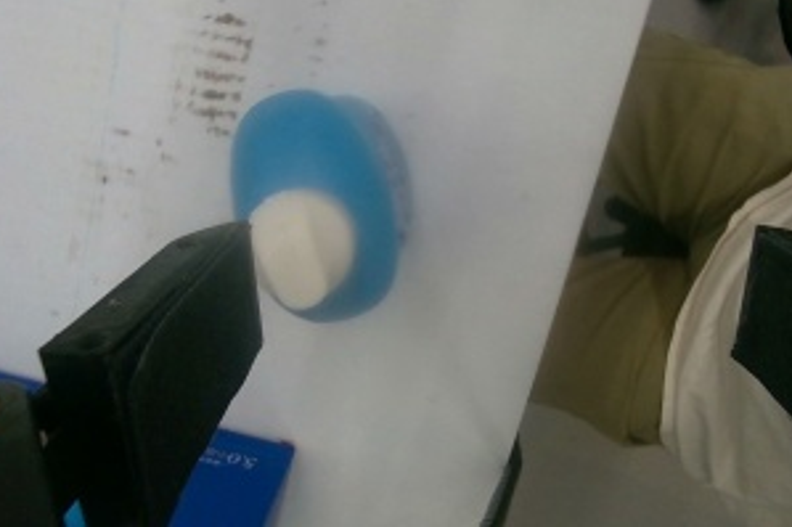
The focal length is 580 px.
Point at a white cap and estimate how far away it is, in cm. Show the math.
Position in the image: (300, 223)
Endpoints: (297, 189), (310, 304)
Span in pixels = sqrt((310 - 297)**2 + (304 - 189)**2) = 116 px
Physical span ~ 3.5 cm
Depth = focal length * physical span / span in pixels = 580 * 3.5 / 116 = 17.5 cm
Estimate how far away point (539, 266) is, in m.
0.37
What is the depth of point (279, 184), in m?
0.18
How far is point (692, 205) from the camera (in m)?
0.51
